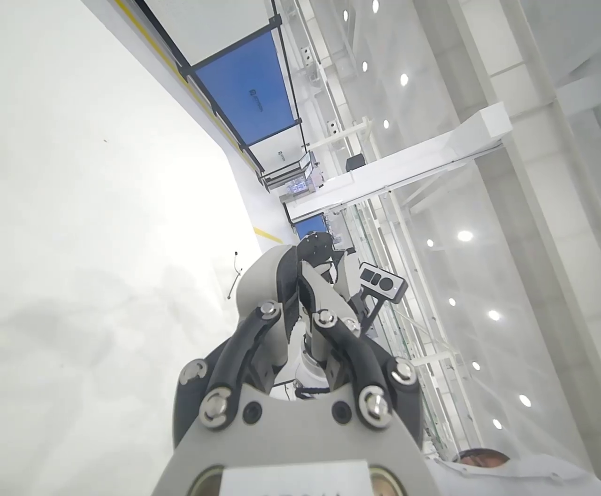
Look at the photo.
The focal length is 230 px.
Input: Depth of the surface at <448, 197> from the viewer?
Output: 144.6 inches
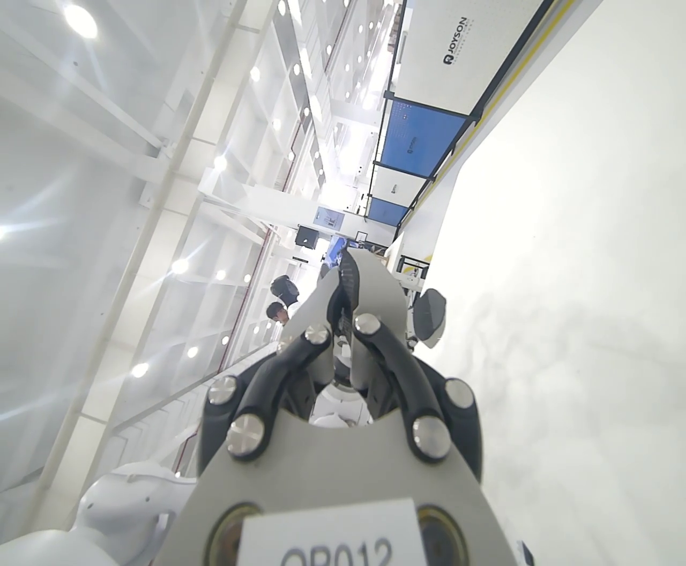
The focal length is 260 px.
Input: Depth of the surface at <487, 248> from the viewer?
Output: 15.4 inches
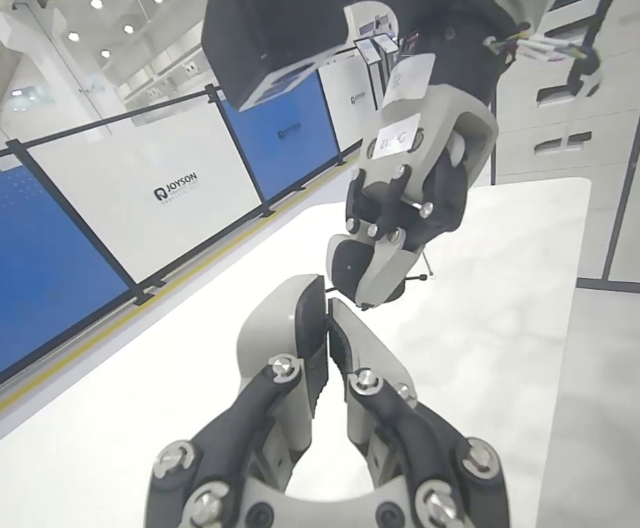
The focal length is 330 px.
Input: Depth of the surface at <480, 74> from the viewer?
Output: 6.1 inches
